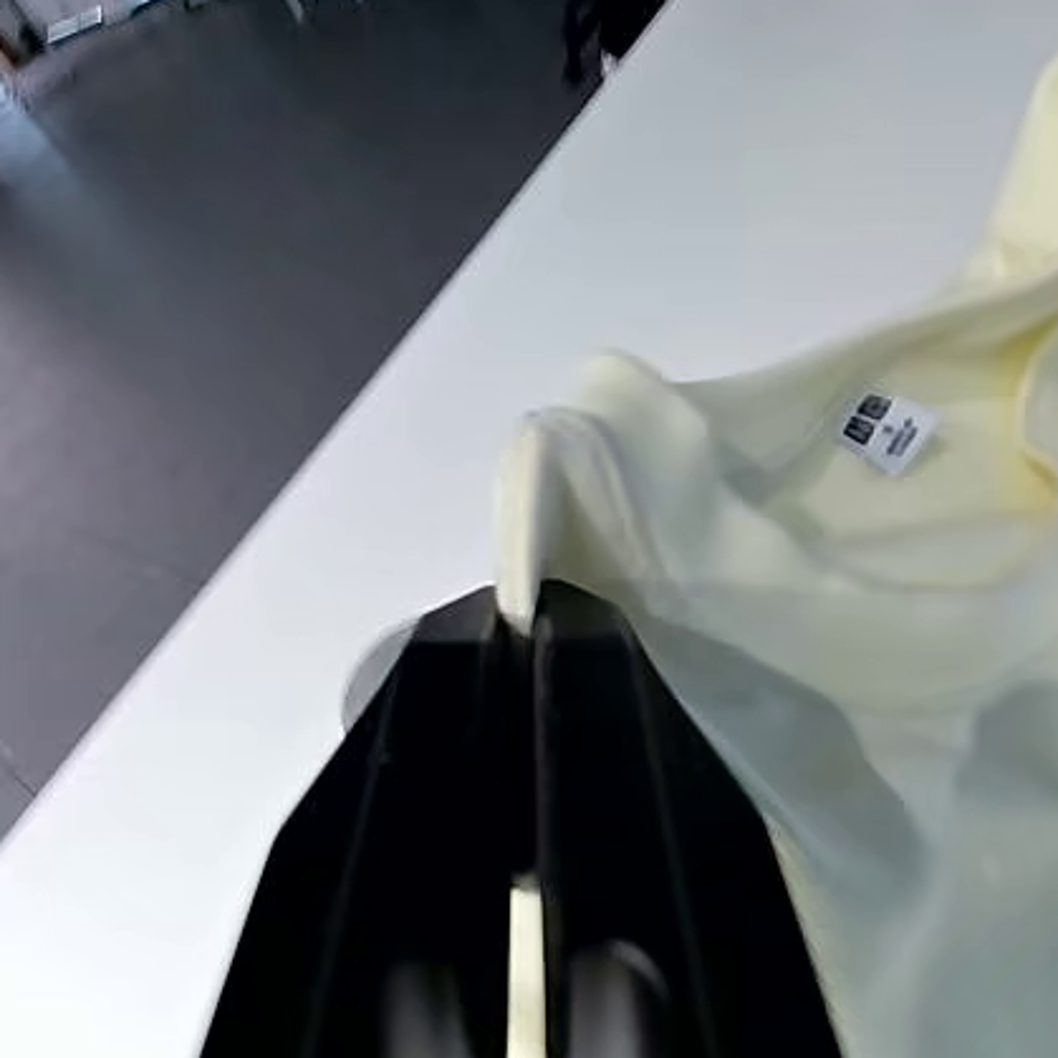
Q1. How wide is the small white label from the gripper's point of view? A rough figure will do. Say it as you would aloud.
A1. Two centimetres.

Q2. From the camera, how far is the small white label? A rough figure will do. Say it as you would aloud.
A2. Twenty centimetres.

